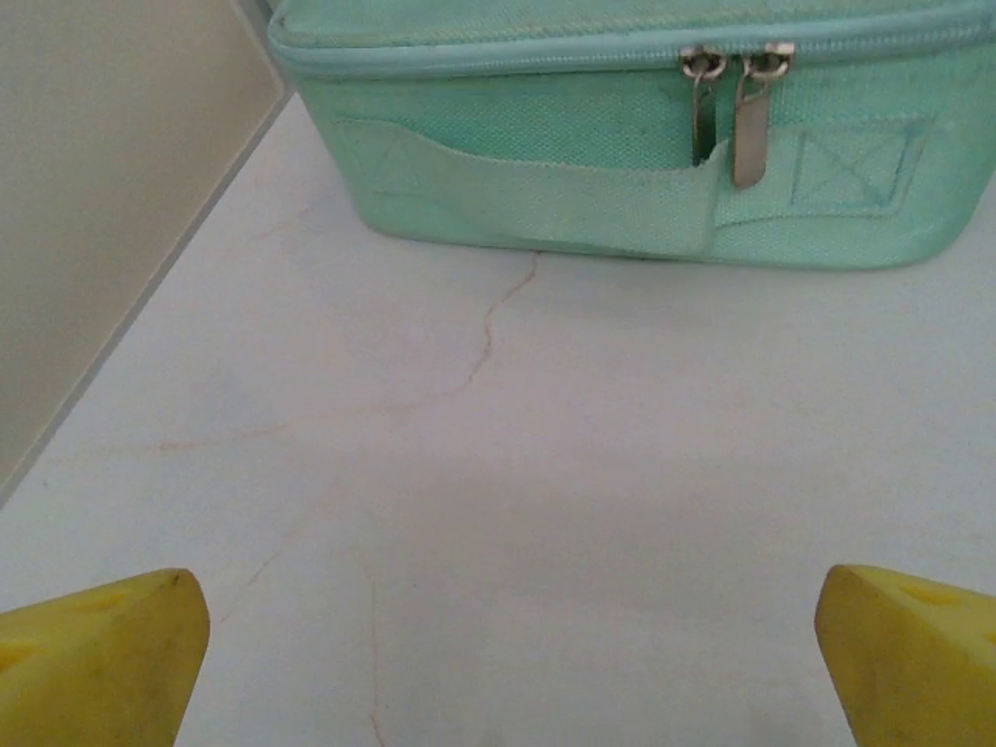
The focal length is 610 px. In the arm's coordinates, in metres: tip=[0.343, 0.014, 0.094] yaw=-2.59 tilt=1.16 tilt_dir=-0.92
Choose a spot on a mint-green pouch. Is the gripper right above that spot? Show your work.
Mint-green pouch: at (623, 140)
Where the gripper would land: (578, 699)
Gap right in the picture: about 0.033 m
Gap up in the picture: about 0.136 m
Picture right, in the arm's axes = (cos(yaw), sin(yaw)) = (cos(-2.59), sin(-2.59)) = (-0.852, -0.524)
Picture up, in the arm's axes = (-sin(yaw), cos(yaw)) = (0.524, -0.852)
Move = gap right * picture right + gap up * picture up = 0.033 * (-0.852, -0.524) + 0.136 * (0.524, -0.852) = (0.043, -0.133) m
Goal = tip + move = (0.343, 0.014) + (0.043, -0.133) = (0.386, -0.119) m
Distance to move = sqrt(0.043^2 + (-0.133)^2) = 0.140 m
Lined up (within 0.02 m)? 0.140 >= 0.02, so no
